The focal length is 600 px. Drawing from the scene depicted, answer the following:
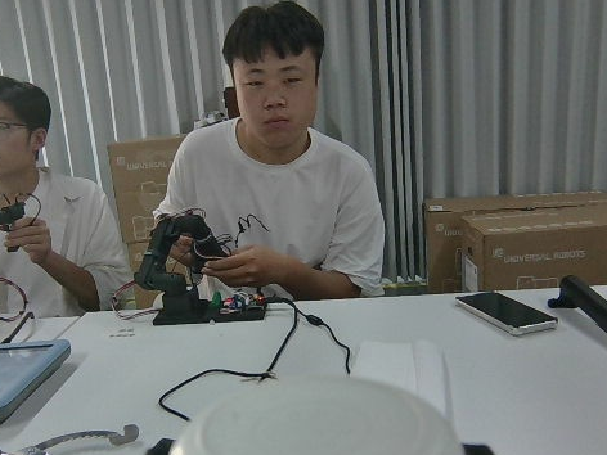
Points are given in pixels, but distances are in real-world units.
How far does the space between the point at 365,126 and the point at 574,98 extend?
3.492 ft

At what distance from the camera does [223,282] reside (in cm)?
123.2

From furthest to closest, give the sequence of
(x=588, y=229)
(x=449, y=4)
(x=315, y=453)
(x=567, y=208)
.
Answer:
1. (x=449, y=4)
2. (x=567, y=208)
3. (x=588, y=229)
4. (x=315, y=453)

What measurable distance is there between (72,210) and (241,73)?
0.611 m

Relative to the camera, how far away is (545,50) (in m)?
3.137

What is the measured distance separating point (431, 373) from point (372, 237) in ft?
2.197

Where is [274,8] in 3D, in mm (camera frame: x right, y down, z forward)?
(-54, -406, 1127)

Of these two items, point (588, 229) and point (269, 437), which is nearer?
point (269, 437)

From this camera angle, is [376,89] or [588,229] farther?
[376,89]

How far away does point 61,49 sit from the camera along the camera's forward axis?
3.167 m

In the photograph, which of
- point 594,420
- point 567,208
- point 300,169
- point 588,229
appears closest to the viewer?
point 594,420

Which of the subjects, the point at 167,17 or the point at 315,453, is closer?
the point at 315,453

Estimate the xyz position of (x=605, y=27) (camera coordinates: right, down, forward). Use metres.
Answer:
(1.493, -0.990, 3.088)

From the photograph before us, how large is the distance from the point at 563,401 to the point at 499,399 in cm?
7.0

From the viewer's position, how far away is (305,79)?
1167mm

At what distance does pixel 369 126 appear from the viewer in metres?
3.245

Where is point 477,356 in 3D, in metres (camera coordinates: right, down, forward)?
(0.240, 0.179, 0.832)

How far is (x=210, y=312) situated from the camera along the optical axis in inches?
41.25

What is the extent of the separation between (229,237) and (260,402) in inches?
49.29

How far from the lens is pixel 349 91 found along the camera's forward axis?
3.210m

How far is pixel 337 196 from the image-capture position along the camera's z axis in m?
1.368

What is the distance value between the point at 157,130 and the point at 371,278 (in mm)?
2132

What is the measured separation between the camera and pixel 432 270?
3097mm
